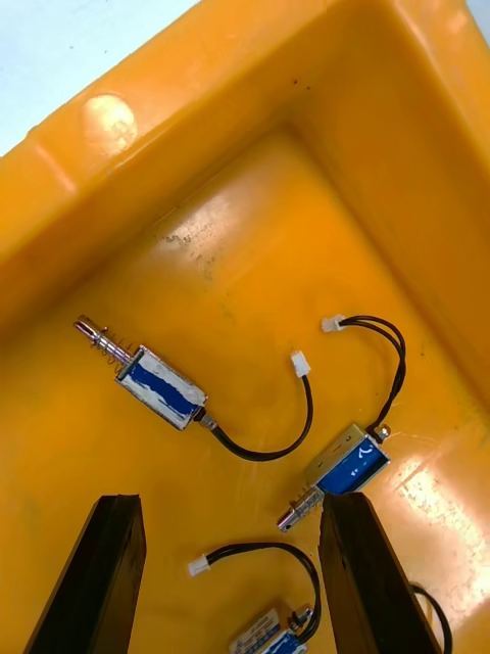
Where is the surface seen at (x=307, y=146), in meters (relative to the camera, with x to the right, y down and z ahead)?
(0.027, -0.064, 0.151)

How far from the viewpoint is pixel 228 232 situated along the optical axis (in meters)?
0.152

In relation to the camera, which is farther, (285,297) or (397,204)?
(285,297)

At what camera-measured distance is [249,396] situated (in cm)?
15.9

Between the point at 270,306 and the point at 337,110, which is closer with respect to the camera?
the point at 337,110

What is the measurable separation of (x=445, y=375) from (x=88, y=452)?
0.150m

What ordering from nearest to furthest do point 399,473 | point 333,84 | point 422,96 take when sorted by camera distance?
1. point 422,96
2. point 333,84
3. point 399,473

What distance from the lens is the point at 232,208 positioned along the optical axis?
0.497 ft

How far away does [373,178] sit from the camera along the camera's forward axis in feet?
0.438

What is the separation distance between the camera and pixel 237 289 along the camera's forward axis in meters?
0.154

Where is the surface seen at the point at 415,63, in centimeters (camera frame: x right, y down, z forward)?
(4.2, -5.9, 9.2)

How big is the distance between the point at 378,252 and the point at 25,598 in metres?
0.193

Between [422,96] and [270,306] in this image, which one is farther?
[270,306]

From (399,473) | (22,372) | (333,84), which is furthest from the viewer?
(399,473)

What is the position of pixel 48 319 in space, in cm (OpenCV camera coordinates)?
(-6.8, 0.1, 14.5)

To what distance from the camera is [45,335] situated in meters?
0.145

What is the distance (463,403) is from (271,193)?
0.404 feet

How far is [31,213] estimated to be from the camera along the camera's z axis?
0.080 m

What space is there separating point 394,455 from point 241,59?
6.24 inches

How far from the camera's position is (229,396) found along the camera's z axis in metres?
0.158

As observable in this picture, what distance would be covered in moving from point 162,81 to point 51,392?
0.373ft

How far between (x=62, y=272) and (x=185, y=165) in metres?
0.049

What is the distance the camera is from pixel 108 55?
139 mm
